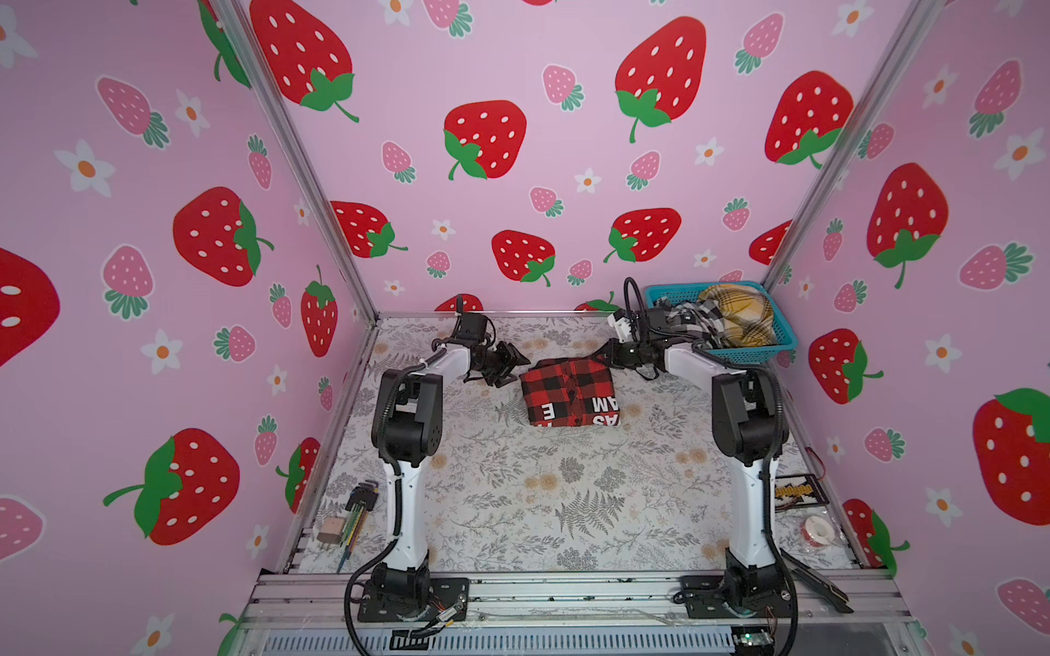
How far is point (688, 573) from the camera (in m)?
0.775
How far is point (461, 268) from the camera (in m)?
1.148
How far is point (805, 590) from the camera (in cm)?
78.6
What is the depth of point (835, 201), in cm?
94.1
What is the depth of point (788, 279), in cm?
110.2
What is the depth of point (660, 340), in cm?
84.8
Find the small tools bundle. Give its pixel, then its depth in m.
(362, 500), 0.853 m
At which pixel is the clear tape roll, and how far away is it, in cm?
(816, 530), 82.6 cm
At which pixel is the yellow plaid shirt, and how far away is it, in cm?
(748, 315), 108.6 cm
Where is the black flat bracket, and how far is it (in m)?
(820, 585), 0.758 m
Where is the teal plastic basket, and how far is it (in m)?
(759, 354), 1.064 m
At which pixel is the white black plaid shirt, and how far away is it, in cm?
(702, 318), 109.9 cm
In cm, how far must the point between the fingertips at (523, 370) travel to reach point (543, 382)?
8.2
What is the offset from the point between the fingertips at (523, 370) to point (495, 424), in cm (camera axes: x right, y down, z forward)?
-6.8, 13.4, -4.6
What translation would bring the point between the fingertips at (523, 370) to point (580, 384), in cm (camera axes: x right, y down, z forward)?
14.4, 3.1, -5.7
